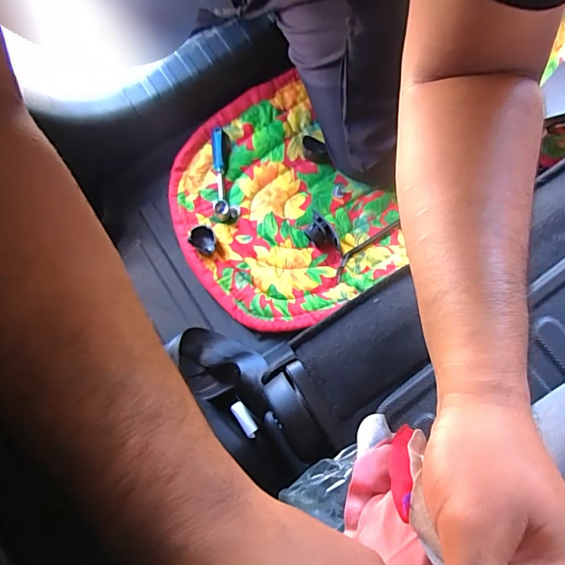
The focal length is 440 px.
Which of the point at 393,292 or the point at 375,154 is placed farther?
the point at 375,154

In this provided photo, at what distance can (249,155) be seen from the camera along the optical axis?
69.8cm

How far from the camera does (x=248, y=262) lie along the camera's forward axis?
639 mm

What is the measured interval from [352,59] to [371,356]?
1.091ft

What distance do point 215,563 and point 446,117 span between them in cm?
28.2

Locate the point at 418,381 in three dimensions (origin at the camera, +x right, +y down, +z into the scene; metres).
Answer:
(0.122, 0.089, 0.372)

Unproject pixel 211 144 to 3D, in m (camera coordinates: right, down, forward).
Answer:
(-0.098, -0.197, 0.706)

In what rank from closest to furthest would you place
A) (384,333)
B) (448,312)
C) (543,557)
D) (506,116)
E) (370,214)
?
(543,557), (448,312), (506,116), (384,333), (370,214)

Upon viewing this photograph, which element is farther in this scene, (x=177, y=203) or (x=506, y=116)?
(x=177, y=203)

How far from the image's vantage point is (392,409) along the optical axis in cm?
37.4

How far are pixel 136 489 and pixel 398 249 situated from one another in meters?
0.510

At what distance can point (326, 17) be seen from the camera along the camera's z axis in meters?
0.517

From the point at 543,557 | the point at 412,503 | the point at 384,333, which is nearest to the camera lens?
the point at 543,557

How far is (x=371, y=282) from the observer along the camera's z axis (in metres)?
0.594

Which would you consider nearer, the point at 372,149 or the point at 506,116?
the point at 506,116

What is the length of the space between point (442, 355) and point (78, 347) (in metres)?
0.173

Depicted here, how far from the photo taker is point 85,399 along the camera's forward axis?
177 mm

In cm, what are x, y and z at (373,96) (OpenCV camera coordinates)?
(10.7, -20.6, 52.2)

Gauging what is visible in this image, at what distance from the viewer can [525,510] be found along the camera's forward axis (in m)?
0.157

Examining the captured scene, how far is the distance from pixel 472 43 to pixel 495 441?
0.796ft

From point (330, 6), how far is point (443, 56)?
260mm

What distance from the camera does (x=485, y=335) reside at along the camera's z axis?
0.701 feet

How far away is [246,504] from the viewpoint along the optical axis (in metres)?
0.168
